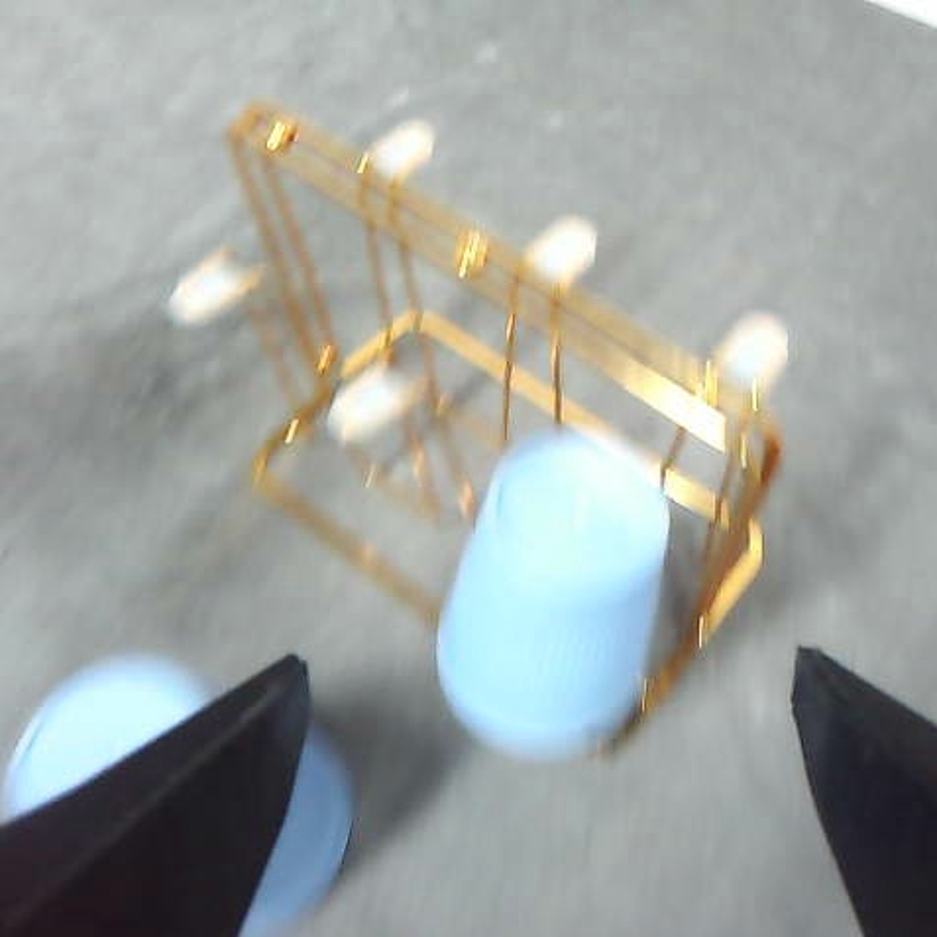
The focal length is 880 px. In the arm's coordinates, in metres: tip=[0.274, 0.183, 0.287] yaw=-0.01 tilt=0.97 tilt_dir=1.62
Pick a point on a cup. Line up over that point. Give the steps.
Cup: pixel (549, 613)
Going straight down, the gripper lands at: (594, 929)
Gap right in the image ≈ -0.010 m
Gap up in the image ≈ 0.066 m
Image right, in the arm's axes = (cos(yaw), sin(yaw)) = (cos(-0.01), sin(-0.01)) = (1.000, -0.010)
Image up, in the arm's axes = (-sin(yaw), cos(yaw)) = (0.010, 1.000)
Move = gap right · image right + gap up · image up = -0.010 · (1.000, -0.010) + 0.066 · (0.010, 1.000) = (-0.009, 0.066) m
New position = tip + move = (0.274, 0.183) + (-0.009, 0.066) = (0.265, 0.249) m
Distance to move = √((-0.009)² + 0.066²) = 0.067 m
Lined up before the move (within 0.02 m)? 0.067 ≥ 0.02, so no
